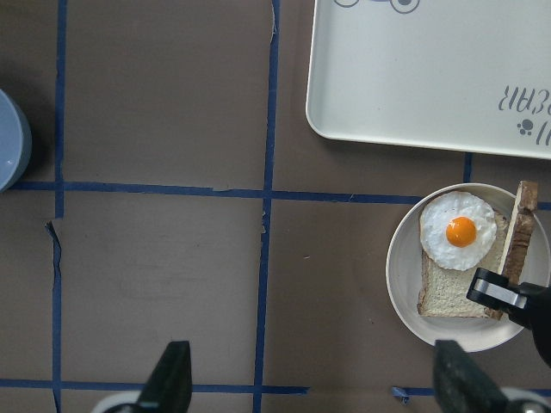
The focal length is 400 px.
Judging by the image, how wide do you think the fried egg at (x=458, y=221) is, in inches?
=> 3.5 in.
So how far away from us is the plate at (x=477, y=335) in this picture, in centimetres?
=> 47.8 cm.
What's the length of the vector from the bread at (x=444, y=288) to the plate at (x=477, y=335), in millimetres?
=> 72 mm.
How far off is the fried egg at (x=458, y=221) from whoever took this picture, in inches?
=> 17.7 in.
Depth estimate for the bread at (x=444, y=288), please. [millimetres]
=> 469 mm.
